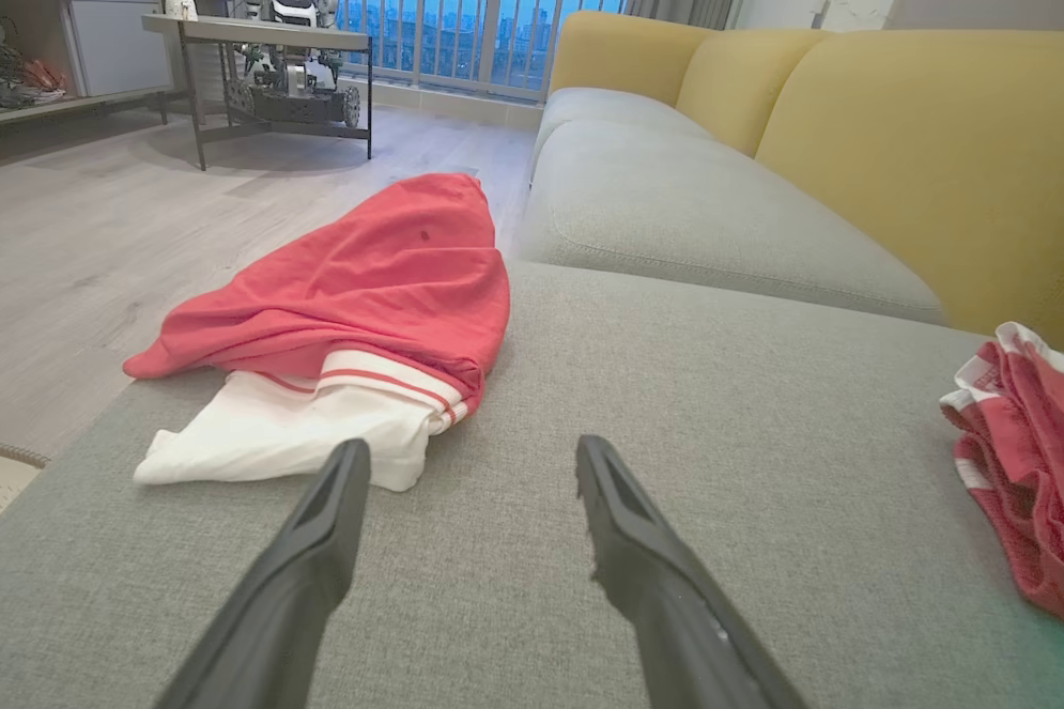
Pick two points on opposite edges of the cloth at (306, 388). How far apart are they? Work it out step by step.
Physical size: about 22.8 cm
Edge pixels: (141, 482), (506, 276)
Apparent size = sqrt((506 - 141)^2 + (482 - 276)^2) = 419 px
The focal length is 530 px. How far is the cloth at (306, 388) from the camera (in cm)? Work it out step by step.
Depth = focal length * physical size / apparent size = 530 * 22.8 / 419 = 28.8 cm
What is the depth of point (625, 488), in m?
0.086
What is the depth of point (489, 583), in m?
0.210
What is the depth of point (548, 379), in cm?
31.5
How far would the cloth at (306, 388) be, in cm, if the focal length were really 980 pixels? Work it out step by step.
Depth = focal length * physical size / apparent size = 980 * 22.8 / 419 = 53.3 cm
